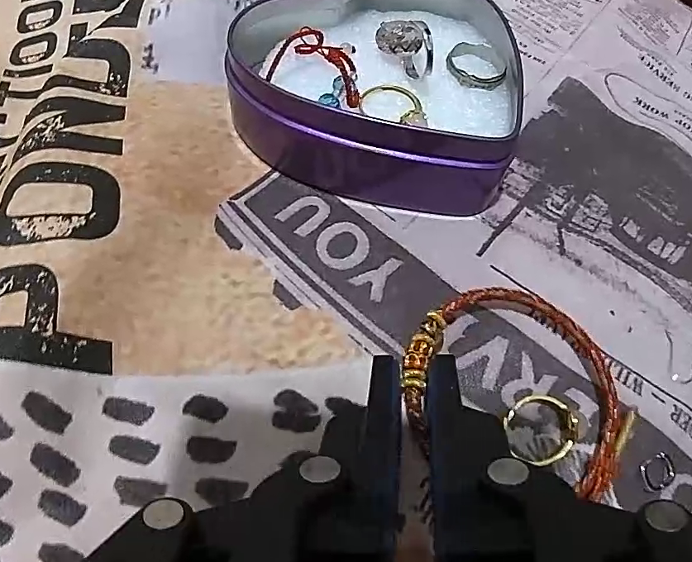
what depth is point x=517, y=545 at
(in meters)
I'd estimate 0.066 meters.
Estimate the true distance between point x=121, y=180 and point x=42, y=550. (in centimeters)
Straight line: 9.9 centimeters.
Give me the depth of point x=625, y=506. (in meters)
Roughly 0.107 meters from the viewpoint.
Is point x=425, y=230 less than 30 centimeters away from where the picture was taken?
yes
